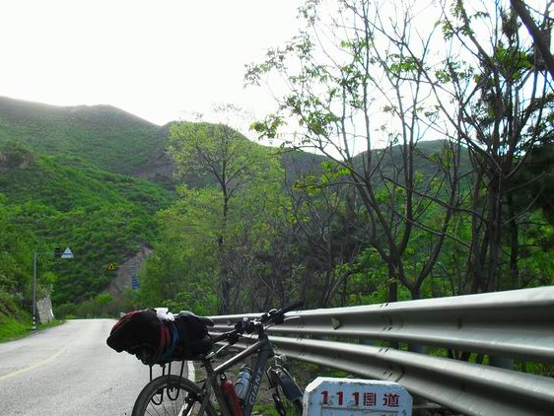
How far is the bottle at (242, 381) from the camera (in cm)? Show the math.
Edges: (249, 364), (242, 403)
True size ≈ 20.7 cm
Size in pixels = √((249 − 242)² + (403 − 364)²) = 40 px
Focal length ≈ 800 px
Depth = focal length × true size / size in pixels = 800 × 20.7 / 40 = 414.0 cm
